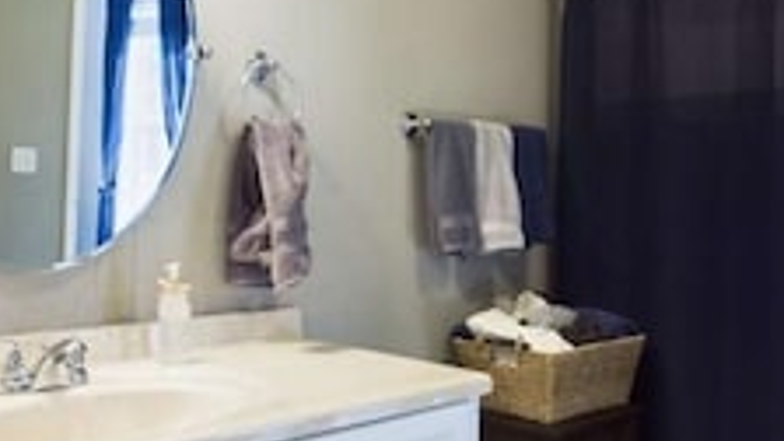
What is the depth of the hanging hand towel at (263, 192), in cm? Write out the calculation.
Opposite edges: (275, 114), (275, 291)
Actual size ≈ 36.2 cm
Apparent size = 291 − 114 = 177 px
Focal length ≈ 880 px
Distance from the camera = focal length × actual size / apparent size = 880 × 36.2 / 177 = 180.0 cm
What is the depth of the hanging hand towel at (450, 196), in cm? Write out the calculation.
Opposite edges: (445, 118), (451, 256)
Actual size ≈ 33.4 cm
Apparent size = √((451 − 445)² + (256 − 118)²) = 138 px
Distance from the camera = focal length × actual size / apparent size = 880 × 33.4 / 138 = 213.0 cm
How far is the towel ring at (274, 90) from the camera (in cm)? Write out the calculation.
Opposite edges: (259, 49), (276, 119)
Actual size ≈ 15.4 cm
Apparent size = √((276 − 259)² + (119 − 49)²) = 72 px
Distance from the camera = focal length × actual size / apparent size = 880 × 15.4 / 72 = 188.2 cm
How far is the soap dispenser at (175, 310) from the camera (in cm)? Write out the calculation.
Opposite edges: (174, 261), (172, 360)
Actual size ≈ 18.5 cm
Apparent size = √((174 − 172)² + (360 − 261)²) = 99 px
Distance from the camera = focal length × actual size / apparent size = 880 × 18.5 / 99 = 164.4 cm
